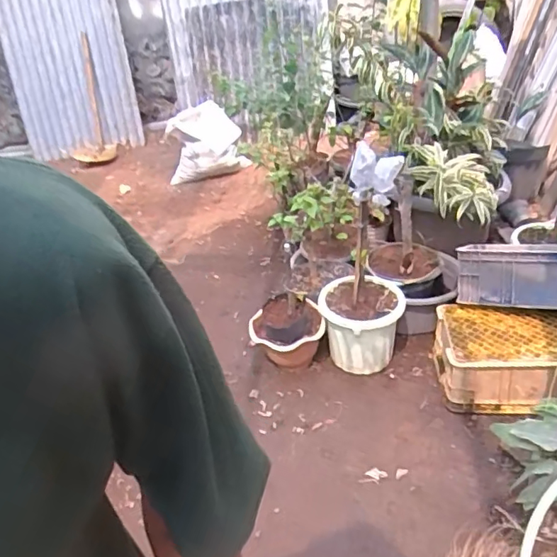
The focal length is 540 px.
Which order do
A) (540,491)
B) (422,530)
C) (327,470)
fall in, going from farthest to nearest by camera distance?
(327,470) > (422,530) > (540,491)

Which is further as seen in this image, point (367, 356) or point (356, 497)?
point (367, 356)

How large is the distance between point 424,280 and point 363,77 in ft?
2.952

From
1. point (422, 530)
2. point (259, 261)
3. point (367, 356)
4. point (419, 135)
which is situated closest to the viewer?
point (422, 530)

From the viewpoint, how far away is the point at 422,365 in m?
1.758

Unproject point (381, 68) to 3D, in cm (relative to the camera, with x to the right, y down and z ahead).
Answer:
(38.0, -77.4, 198.8)

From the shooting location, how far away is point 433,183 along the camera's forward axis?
72.04 inches

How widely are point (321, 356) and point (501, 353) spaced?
56.9cm

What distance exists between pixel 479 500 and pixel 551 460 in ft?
1.042

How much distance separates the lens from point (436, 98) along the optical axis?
6.761 feet

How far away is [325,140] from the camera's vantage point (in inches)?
108.06

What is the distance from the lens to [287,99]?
2742mm

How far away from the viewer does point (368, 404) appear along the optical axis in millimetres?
1663

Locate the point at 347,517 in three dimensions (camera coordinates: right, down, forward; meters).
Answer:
(0.175, 0.606, 1.367)

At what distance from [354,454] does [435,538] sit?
305mm

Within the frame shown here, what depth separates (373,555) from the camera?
4.202ft

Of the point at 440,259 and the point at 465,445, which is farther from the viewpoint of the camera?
the point at 440,259

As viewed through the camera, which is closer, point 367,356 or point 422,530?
point 422,530

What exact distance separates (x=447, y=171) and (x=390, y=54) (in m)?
0.664

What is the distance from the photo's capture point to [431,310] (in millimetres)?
1791

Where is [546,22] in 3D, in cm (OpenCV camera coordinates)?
(111.3, -106.5, 224.5)

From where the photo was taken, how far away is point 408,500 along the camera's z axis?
138.8 cm

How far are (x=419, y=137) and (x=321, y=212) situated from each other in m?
0.441
